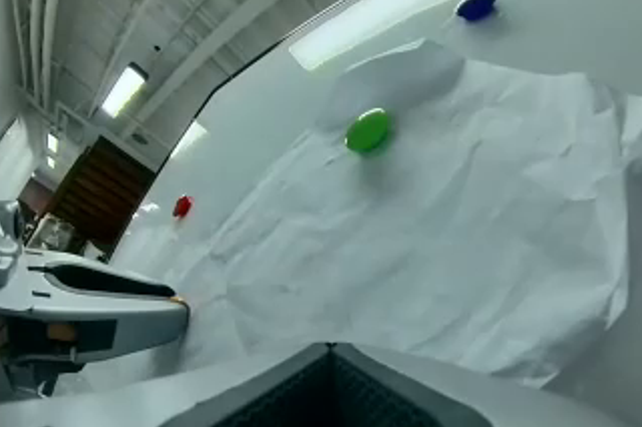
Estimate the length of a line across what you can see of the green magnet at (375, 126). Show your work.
Real span: about 2.9 cm
Opposite edges: (352, 150), (388, 113)
Apparent span = sqrt((388 - 352)^2 + (150 - 113)^2) = 52 px
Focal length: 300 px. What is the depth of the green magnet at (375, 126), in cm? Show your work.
Distance = focal length * real span / apparent span = 300 * 2.9 / 52 = 16.7 cm
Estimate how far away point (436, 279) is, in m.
0.100
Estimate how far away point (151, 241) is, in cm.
34.2
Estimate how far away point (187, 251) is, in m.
0.249
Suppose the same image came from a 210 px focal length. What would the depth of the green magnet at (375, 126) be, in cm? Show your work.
Distance = focal length * real span / apparent span = 210 * 2.9 / 52 = 11.7 cm
